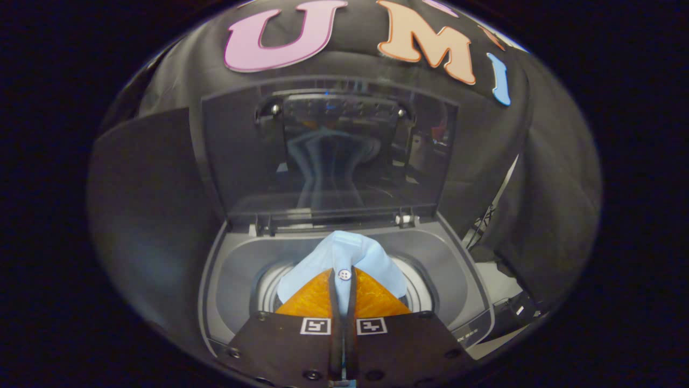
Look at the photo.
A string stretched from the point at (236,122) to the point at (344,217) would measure 21.9 cm.
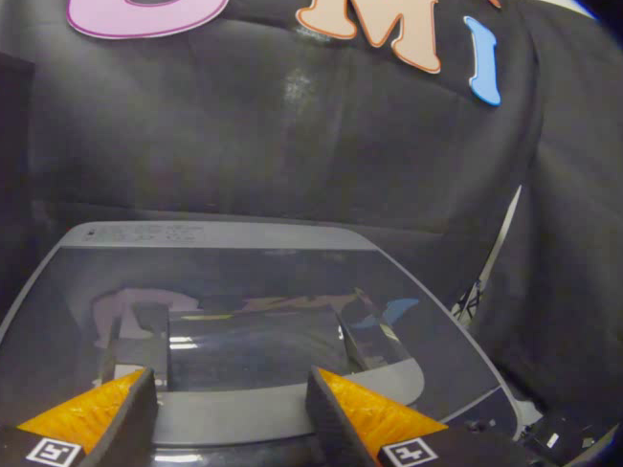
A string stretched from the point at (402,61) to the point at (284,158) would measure 32.1 cm.
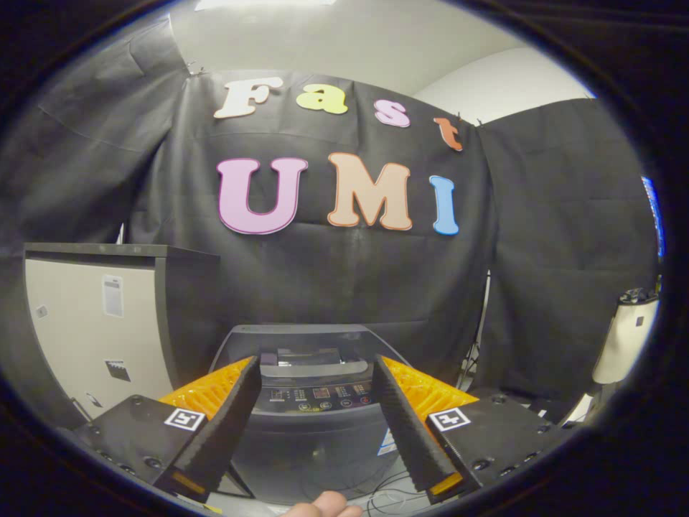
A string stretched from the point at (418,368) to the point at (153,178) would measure 130.2 cm.
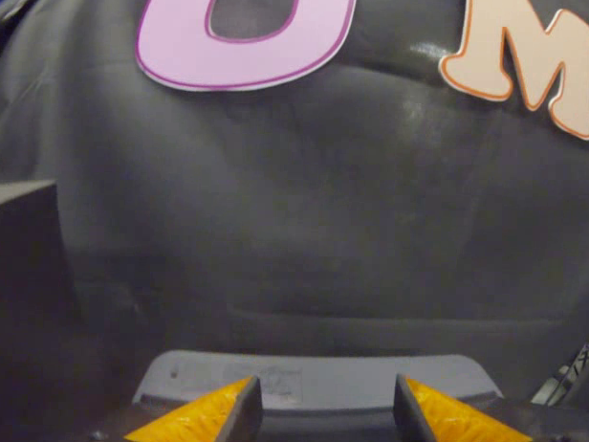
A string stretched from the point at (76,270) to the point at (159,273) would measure 16.1 cm.
